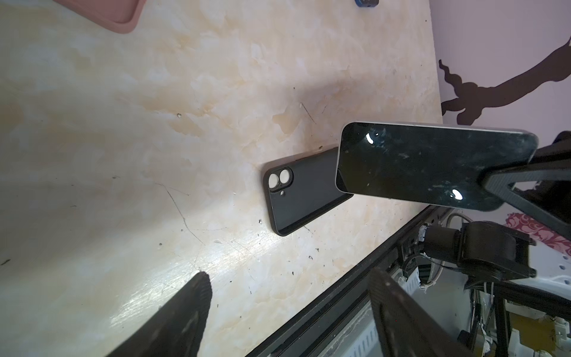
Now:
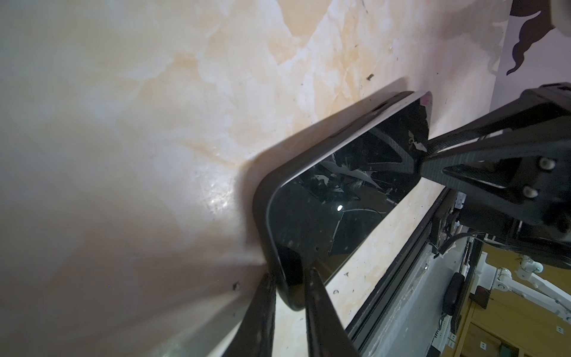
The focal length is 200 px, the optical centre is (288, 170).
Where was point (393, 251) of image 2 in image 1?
[357, 254]
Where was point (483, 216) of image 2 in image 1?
[440, 245]
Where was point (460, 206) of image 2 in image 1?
[422, 239]
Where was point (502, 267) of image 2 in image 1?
[540, 349]
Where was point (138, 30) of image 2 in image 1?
[244, 135]
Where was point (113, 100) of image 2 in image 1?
[237, 151]
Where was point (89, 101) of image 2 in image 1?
[233, 151]
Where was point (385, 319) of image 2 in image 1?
[358, 312]
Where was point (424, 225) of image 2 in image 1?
[388, 247]
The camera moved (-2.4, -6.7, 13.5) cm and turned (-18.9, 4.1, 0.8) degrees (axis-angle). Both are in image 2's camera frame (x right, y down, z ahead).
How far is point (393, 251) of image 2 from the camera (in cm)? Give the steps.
Match in image 1: (357, 254)
Lens distortion: small
Corrected for the turn = (357, 254) rotated by (18.9, -4.1, -0.8) degrees = (337, 182)
Parallax in y = 182 - 251 = -69 px
Pixels from centre = 182 - 170 = 12 px
Depth = (focal length * move down - pixels from centre * move ahead) / parallax = (200 * (-6.7) - 12 * 13.5) / (-69) = (-1340 - 162) / (-69) = -1502 / (-69) = 21.8 cm
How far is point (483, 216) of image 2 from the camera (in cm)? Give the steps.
Match in image 1: (440, 245)
Lens distortion: small
Corrected for the turn = (440, 245) rotated by (18.9, -4.1, -0.8) degrees = (411, 172)
Parallax in x = 411 - 483 = -72 px
Pixels from centre = 411 - 288 = 123 px
Depth = (focal length * move right - pixels from centre * move ahead) / parallax = (200 * (-2.4) - 123 * 13.5) / (-72) = (-480 - 1660.5) / (-72) = -2140.5 / (-72) = 29.7 cm
